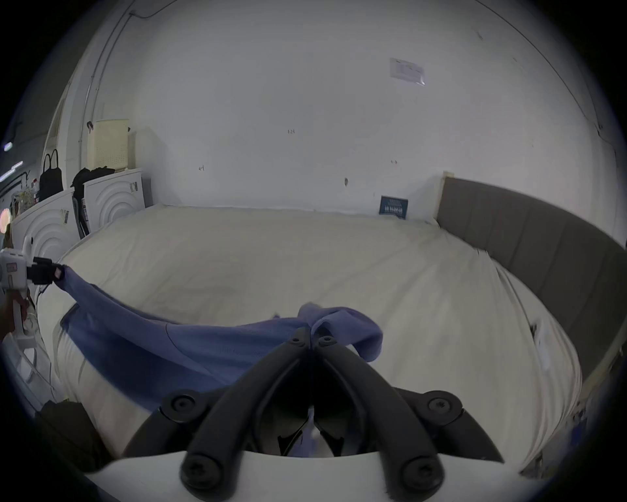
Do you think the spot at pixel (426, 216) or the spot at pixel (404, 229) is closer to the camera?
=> spot at pixel (404, 229)
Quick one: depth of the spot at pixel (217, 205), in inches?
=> 46.0
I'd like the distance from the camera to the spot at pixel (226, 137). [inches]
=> 37.9
